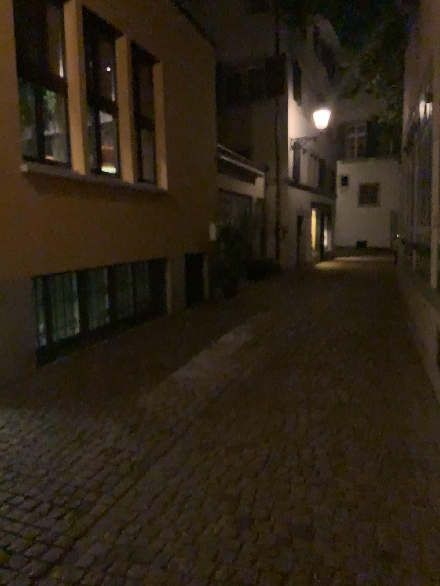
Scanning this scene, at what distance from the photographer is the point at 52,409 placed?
13.3 ft

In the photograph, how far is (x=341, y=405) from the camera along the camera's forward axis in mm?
4039

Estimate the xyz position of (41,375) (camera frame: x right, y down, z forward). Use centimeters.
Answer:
(-176, 88, 488)

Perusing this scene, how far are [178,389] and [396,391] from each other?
6.37ft

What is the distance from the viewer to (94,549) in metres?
2.38

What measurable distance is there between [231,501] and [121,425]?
133 centimetres

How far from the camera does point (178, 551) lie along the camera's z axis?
2332mm

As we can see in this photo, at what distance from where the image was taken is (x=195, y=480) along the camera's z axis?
2949mm

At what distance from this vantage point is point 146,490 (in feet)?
9.42

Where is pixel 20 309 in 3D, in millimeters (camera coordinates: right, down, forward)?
(-1966, 223, 4891)

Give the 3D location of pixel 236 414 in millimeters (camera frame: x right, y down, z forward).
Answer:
(137, 1026, 3961)

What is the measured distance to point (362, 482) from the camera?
2.84 m

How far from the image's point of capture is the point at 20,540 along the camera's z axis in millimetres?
2441

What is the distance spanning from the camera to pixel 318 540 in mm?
2355

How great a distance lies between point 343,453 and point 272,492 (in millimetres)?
660

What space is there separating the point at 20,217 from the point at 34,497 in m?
2.96
